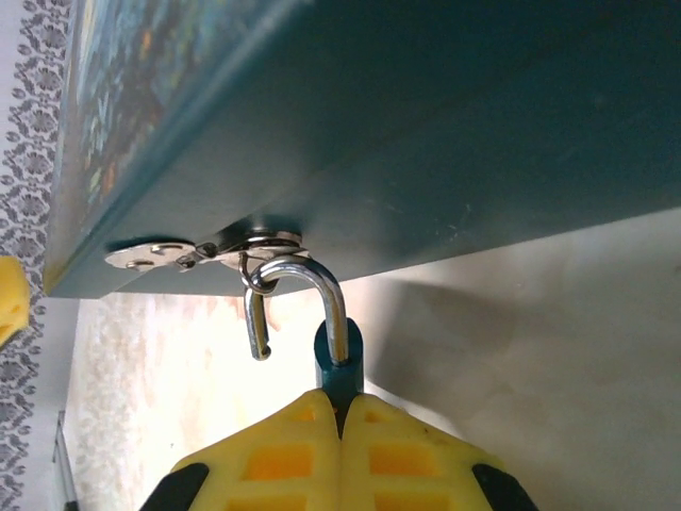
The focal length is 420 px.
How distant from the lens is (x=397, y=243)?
89 millimetres

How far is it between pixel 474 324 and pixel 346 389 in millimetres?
32

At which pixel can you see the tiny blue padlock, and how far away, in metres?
(341,365), 0.094 metres

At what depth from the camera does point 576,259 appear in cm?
7.9

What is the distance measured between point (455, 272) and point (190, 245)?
0.197 ft

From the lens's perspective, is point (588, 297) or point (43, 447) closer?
point (588, 297)

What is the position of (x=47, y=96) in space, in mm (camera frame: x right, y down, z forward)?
(-415, -232, 586)

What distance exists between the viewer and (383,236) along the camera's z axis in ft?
0.278

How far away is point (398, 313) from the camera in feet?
0.372

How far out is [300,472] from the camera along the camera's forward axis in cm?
7.2

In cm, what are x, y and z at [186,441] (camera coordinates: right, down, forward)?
(-8.2, 9.7, 22.2)

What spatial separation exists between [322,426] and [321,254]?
38 millimetres

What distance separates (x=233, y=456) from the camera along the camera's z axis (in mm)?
66

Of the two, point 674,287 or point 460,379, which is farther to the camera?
point 460,379

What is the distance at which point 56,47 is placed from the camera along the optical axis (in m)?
0.587

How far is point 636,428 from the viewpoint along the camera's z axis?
69 millimetres

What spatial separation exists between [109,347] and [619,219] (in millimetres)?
436

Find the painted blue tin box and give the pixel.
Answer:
(447, 129)

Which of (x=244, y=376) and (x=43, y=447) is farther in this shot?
(x=43, y=447)
